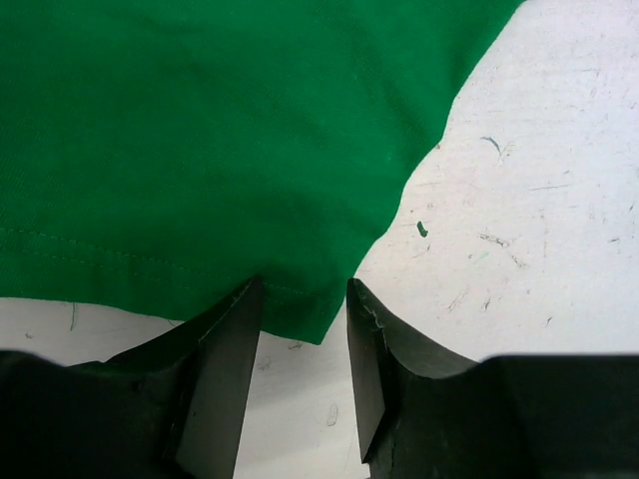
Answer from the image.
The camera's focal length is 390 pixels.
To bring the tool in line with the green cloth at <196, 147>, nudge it left.
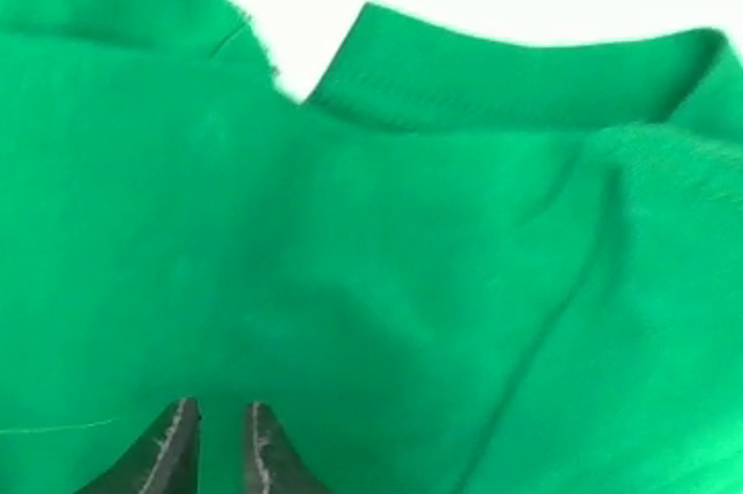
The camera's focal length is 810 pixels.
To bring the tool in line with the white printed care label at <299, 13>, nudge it right.
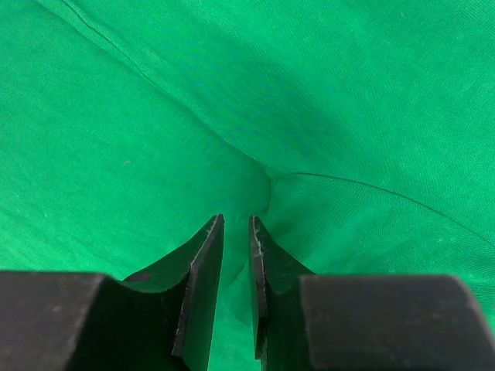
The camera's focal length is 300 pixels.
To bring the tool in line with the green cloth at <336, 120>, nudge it right.
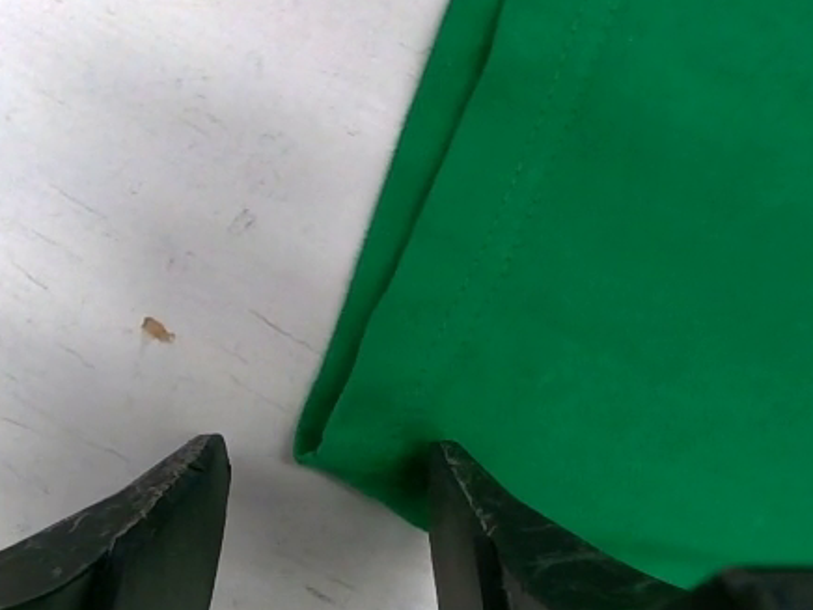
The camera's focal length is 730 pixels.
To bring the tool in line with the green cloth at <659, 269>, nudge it right.
